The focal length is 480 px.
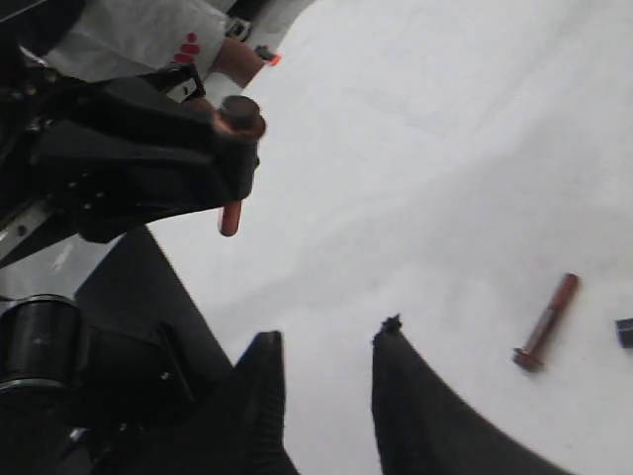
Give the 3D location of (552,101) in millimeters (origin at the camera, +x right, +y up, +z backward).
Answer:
(197, 99, -421)

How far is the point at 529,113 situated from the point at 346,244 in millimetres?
205

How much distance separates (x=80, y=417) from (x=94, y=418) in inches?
0.55

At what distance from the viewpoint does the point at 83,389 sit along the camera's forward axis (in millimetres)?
475

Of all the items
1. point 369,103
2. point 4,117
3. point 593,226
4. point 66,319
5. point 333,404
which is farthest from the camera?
point 369,103

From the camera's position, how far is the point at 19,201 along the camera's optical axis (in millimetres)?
207

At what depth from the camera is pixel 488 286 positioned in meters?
0.384

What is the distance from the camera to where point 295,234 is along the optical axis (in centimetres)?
53.9

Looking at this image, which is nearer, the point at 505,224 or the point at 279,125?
the point at 505,224

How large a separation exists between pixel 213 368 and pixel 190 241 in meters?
0.191

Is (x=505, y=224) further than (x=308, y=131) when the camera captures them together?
No

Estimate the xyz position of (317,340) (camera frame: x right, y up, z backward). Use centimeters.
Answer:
(-0.4, -11.7, -45.8)

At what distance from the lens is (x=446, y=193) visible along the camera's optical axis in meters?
0.444

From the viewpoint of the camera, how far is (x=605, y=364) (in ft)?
1.039

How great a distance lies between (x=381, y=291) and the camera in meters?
0.440

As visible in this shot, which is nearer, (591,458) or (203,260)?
(591,458)

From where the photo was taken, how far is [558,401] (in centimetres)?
32.4

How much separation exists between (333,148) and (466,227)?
0.657ft

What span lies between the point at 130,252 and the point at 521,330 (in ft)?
1.872

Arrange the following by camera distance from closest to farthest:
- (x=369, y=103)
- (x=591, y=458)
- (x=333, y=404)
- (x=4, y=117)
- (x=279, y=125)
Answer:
(x=4, y=117)
(x=591, y=458)
(x=333, y=404)
(x=369, y=103)
(x=279, y=125)

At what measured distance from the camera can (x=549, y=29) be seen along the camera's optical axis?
1.486 feet

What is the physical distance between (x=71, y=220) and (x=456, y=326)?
0.941 ft

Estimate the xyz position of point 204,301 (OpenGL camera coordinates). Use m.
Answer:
(-0.141, -0.101, -0.583)
